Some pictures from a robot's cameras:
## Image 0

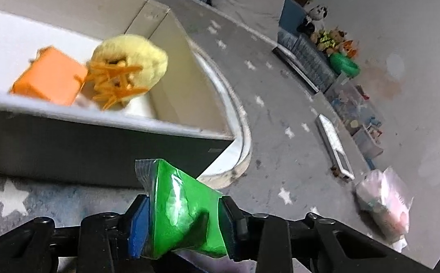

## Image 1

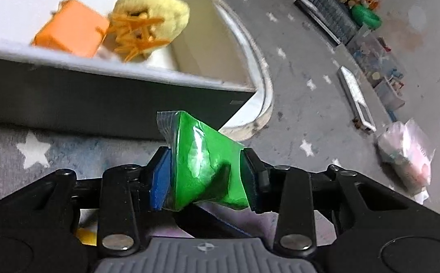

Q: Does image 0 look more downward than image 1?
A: no
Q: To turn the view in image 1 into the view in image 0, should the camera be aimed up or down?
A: up
